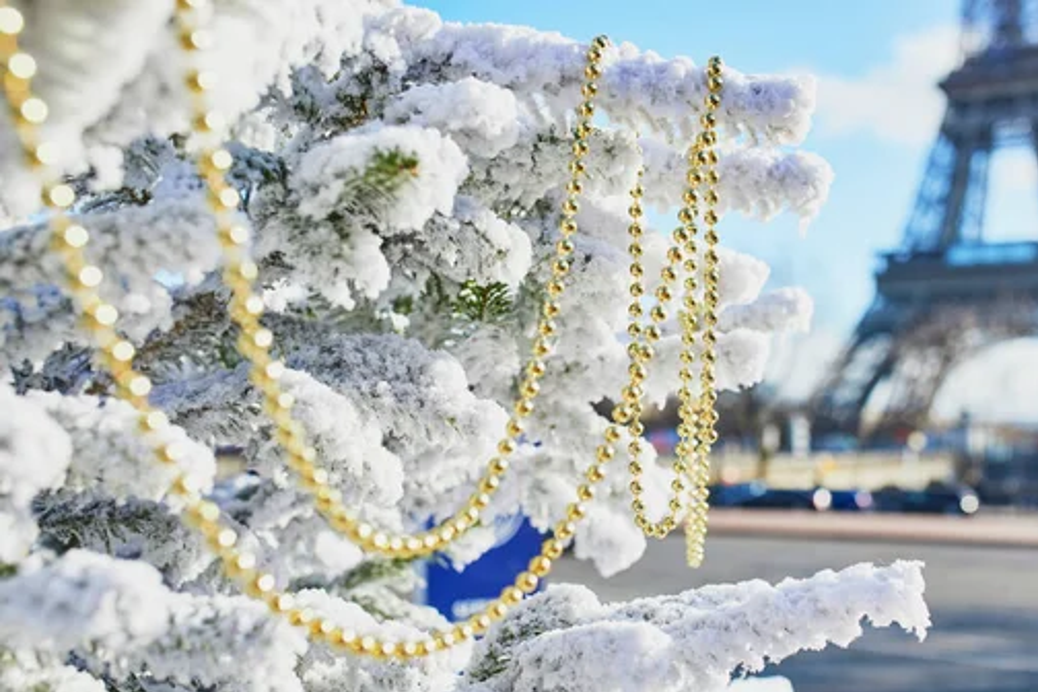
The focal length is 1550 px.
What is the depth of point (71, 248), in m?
0.567
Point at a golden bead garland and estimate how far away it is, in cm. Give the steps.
Location: (690, 322)
Edges: (690, 565), (711, 58)
Size in the image = √((711 − 690)² + (565 − 58)²) = 507 px
Physical size ≈ 29.0 cm
Distance = focal length × physical size ÷ size in the image = 1550 × 29.0 ÷ 507 = 88.7 cm
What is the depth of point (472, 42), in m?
0.767
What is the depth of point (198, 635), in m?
0.577
